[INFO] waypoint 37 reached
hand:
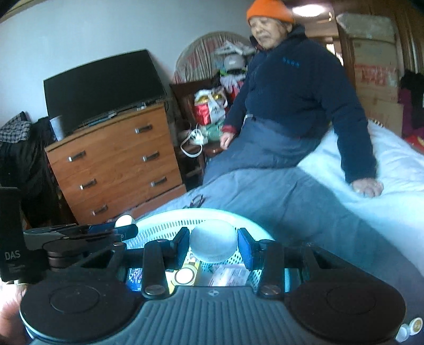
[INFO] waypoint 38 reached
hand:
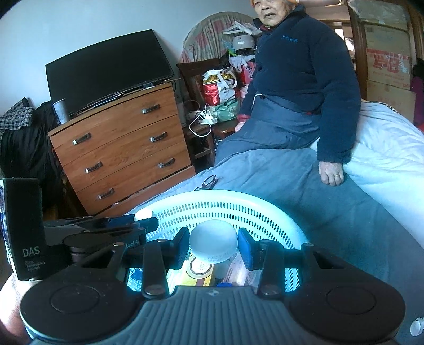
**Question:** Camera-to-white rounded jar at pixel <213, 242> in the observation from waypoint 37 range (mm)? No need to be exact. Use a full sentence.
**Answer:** In camera coordinates, the white rounded jar at pixel <213, 242> in the observation from waypoint 37 has a depth of 130 mm.

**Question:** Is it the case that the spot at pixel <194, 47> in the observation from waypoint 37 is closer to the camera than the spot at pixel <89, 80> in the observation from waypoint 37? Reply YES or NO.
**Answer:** NO

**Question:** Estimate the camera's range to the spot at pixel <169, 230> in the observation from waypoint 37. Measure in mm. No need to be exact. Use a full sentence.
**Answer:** The spot at pixel <169, 230> in the observation from waypoint 37 has a depth from the camera of 462 mm.

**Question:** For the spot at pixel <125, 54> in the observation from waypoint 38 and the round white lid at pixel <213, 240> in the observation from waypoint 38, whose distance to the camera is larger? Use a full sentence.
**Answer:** Between the spot at pixel <125, 54> in the observation from waypoint 38 and the round white lid at pixel <213, 240> in the observation from waypoint 38, the greater distance from the camera belongs to the spot at pixel <125, 54> in the observation from waypoint 38.

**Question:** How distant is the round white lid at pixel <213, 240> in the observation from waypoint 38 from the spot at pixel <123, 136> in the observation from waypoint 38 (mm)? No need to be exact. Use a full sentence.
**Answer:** The round white lid at pixel <213, 240> in the observation from waypoint 38 lies at a distance from the spot at pixel <123, 136> in the observation from waypoint 38 of about 1123 mm.

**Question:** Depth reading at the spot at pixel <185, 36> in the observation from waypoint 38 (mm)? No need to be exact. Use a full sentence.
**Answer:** The scene depth at the spot at pixel <185, 36> in the observation from waypoint 38 is 1347 mm.

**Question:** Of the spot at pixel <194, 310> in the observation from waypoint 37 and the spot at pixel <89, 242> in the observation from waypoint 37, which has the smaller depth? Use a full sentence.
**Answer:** Comparing the spot at pixel <194, 310> in the observation from waypoint 37 with the spot at pixel <89, 242> in the observation from waypoint 37, the nearer to the camera is the spot at pixel <194, 310> in the observation from waypoint 37.

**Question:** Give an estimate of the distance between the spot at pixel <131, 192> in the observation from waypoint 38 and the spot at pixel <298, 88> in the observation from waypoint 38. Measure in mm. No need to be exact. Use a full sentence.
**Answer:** The distance from the spot at pixel <131, 192> in the observation from waypoint 38 to the spot at pixel <298, 88> in the observation from waypoint 38 is 1114 mm.

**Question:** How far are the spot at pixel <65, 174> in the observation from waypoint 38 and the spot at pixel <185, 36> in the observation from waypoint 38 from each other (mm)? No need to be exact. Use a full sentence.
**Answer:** distance from the spot at pixel <65, 174> in the observation from waypoint 38 to the spot at pixel <185, 36> in the observation from waypoint 38 is roughly 1437 mm

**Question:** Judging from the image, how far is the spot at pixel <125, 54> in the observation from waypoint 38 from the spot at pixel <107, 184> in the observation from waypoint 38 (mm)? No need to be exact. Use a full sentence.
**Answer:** As the crow flies, the spot at pixel <125, 54> in the observation from waypoint 38 to the spot at pixel <107, 184> in the observation from waypoint 38 is 939 mm.

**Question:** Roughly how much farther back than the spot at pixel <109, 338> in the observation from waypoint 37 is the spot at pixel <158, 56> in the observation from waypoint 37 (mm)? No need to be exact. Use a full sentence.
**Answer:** The extra depth of the spot at pixel <158, 56> in the observation from waypoint 37 over the spot at pixel <109, 338> in the observation from waypoint 37 is 1353 mm.

